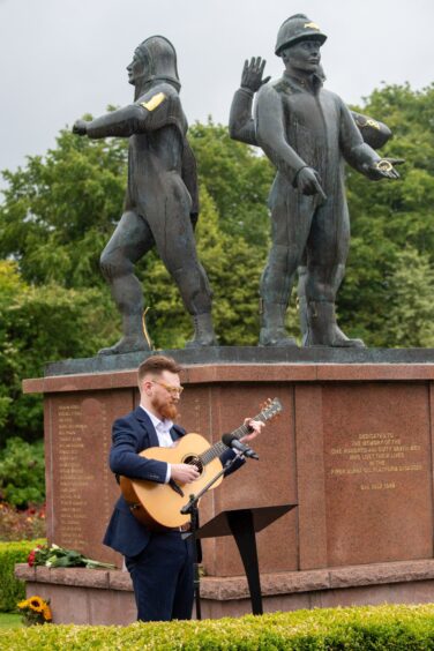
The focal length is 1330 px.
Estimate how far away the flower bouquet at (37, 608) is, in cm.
1173.4
